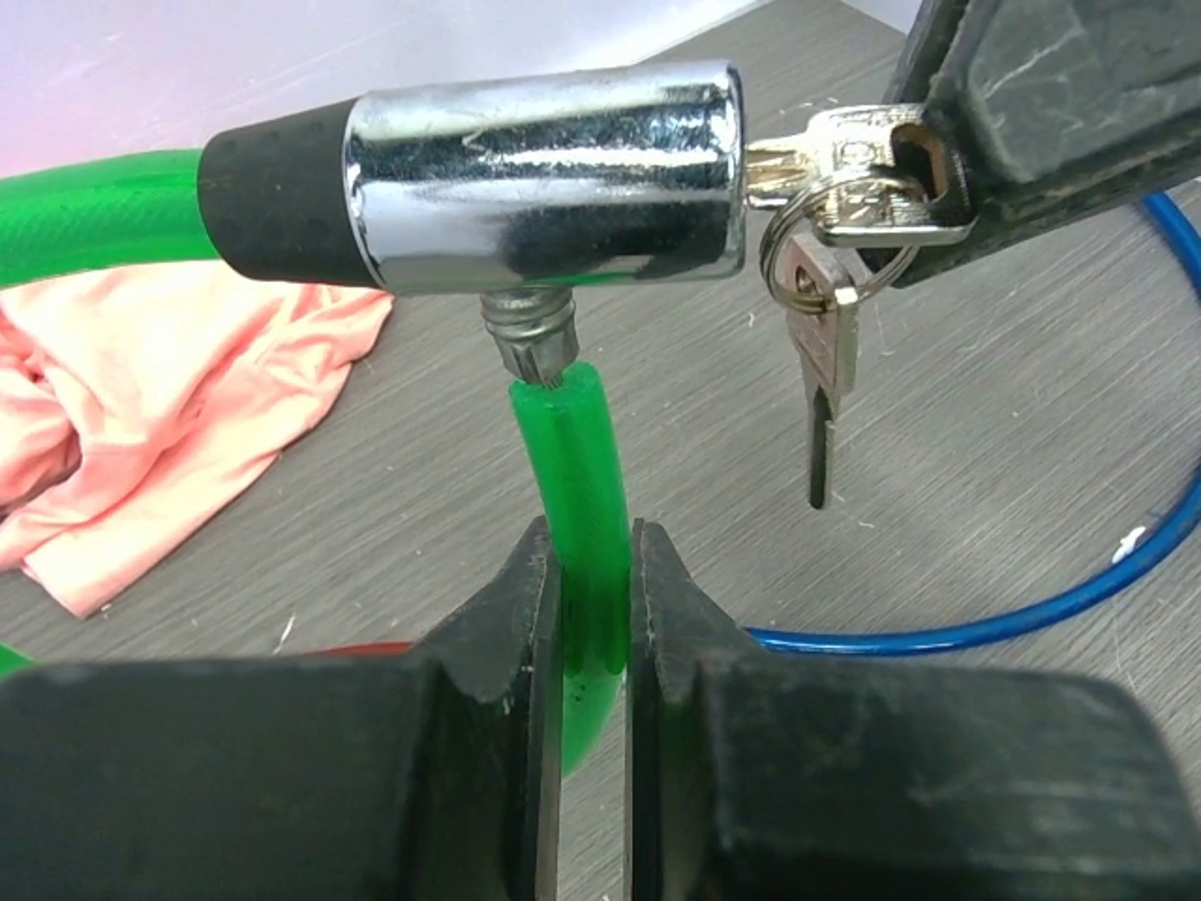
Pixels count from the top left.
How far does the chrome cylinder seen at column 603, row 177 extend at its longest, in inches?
About 1.5 inches, I think.
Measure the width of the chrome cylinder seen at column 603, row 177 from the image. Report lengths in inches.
Somewhere near 0.8 inches.
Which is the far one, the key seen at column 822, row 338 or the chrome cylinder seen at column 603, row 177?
My answer is the key.
